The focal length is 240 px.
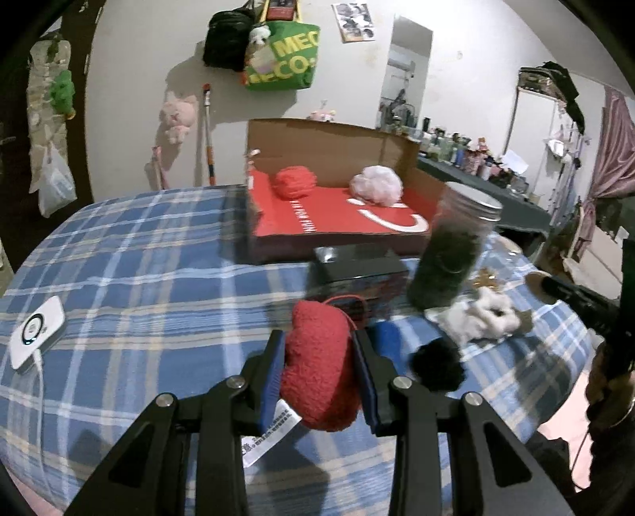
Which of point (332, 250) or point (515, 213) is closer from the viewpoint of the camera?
point (332, 250)

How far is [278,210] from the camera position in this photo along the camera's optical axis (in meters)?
0.36

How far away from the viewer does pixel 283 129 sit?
0.39 meters

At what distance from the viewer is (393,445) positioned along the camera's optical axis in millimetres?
126

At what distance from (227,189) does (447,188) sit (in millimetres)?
385

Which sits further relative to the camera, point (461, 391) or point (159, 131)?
point (159, 131)

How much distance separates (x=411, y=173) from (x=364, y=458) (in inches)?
21.11

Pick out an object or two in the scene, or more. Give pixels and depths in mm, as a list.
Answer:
- red puff [293, 181]: 386 mm
- cardboard box [337, 222]: 355 mm
- tall jar [453, 254]: 191 mm
- black pompom [438, 365]: 154 mm
- pale pink puff [377, 186]: 428 mm
- red plush [319, 363]: 104 mm

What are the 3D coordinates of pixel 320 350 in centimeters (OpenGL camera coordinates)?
(0.1, -3.4, -10.8)

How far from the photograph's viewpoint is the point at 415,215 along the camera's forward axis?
0.44 metres

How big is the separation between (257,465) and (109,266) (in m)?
0.27

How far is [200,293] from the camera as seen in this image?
21.0cm

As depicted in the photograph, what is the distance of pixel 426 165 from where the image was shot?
1.01 m

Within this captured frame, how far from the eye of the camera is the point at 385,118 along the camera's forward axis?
121.0 cm

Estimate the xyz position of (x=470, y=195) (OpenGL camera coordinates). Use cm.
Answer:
(12.8, 6.8, -16.7)

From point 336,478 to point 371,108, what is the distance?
1.53 metres

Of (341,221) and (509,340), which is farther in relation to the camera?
(341,221)

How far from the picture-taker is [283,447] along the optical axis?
12.0 centimetres
